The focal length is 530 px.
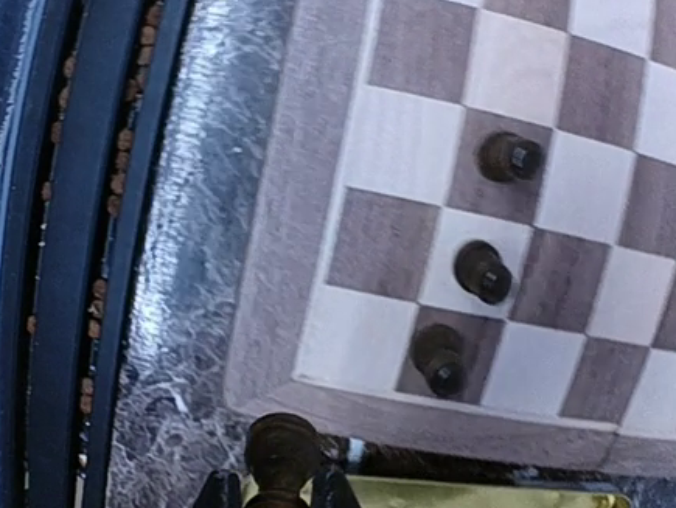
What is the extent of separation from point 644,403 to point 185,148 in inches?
7.45

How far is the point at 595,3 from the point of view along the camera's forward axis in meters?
0.14

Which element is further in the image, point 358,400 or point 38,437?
point 38,437

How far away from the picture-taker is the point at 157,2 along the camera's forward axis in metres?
0.17

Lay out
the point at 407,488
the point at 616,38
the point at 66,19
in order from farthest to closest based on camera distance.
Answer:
the point at 407,488
the point at 66,19
the point at 616,38

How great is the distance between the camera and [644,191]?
0.15 m

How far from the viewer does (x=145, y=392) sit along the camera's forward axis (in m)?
0.20

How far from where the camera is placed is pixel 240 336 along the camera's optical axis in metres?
0.17

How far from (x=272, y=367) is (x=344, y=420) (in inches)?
1.18

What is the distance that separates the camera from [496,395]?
169 mm

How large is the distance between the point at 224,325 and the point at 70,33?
0.413ft

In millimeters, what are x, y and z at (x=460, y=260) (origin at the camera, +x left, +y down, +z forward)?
(-36, 2, 156)

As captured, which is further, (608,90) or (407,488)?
(407,488)

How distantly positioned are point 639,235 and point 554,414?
6.6cm

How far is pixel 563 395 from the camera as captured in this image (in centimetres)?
16.9

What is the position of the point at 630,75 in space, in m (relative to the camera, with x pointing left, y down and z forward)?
(-0.095, -0.055, 0.147)

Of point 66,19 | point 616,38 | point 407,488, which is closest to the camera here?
point 616,38

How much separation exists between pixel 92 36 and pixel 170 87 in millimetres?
37

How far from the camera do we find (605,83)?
0.15m

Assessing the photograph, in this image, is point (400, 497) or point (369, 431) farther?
point (400, 497)

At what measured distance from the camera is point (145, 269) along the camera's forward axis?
187 mm

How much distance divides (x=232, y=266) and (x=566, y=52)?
133mm

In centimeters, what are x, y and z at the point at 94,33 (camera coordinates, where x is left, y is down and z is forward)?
(8.8, -8.1, 16.8)
